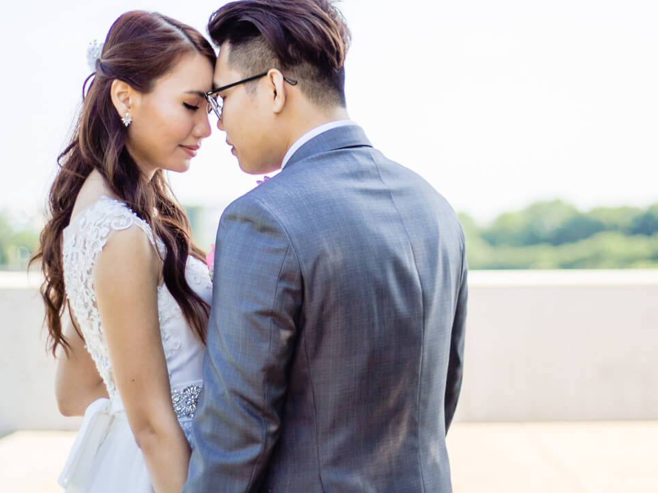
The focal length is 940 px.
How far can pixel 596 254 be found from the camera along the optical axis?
4305 cm

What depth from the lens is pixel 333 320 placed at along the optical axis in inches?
63.3

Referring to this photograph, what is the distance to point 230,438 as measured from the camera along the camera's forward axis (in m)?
1.59

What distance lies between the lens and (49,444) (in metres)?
6.65

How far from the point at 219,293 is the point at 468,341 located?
524 cm

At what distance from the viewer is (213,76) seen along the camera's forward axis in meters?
2.08

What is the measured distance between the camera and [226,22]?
6.13ft

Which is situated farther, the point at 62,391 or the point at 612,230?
the point at 612,230

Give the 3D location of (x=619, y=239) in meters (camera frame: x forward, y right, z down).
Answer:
(44.36, 13.99, -0.30)

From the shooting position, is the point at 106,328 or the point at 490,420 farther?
the point at 490,420

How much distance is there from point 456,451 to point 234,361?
4794 mm

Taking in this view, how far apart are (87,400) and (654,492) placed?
371 centimetres

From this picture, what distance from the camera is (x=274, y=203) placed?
5.29ft

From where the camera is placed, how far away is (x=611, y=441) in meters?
6.30

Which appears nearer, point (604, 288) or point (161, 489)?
point (161, 489)

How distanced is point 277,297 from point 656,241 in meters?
45.1

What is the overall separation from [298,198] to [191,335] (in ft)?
1.81

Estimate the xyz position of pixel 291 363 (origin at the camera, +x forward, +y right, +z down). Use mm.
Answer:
(1645, -61, 198)

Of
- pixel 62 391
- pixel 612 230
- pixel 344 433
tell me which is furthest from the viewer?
pixel 612 230

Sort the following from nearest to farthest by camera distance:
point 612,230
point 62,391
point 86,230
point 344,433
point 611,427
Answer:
point 344,433 → point 86,230 → point 62,391 → point 611,427 → point 612,230

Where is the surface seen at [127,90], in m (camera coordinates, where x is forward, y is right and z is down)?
(2.09, -0.43, -0.34)

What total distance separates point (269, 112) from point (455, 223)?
0.43m

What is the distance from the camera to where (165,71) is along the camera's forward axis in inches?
80.4
